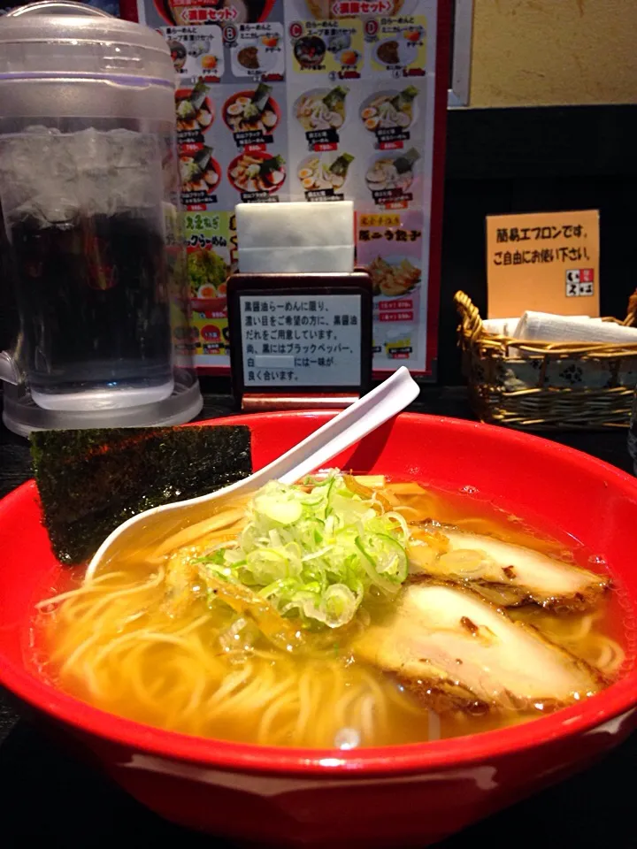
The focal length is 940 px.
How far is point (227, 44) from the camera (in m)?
0.552
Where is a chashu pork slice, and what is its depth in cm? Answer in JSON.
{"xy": [473, 654], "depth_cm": 33.0}
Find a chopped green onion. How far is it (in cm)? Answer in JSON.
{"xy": [315, 550], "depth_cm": 35.2}
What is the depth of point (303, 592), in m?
0.340
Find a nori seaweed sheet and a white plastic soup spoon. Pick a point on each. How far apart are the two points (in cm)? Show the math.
Nori seaweed sheet: pixel (127, 476), depth ≈ 40.5 cm
White plastic soup spoon: pixel (276, 470), depth ≈ 43.6 cm
Offset in the image plane ≈ 6.2 cm
Depth offset = 43.6 − 40.5 = 3.1 cm
Straight-line distance = √(offset in the image plane² + depth offset²) = √(6.2² + 3.1²) = 6.9 cm
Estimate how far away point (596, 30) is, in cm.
56.1
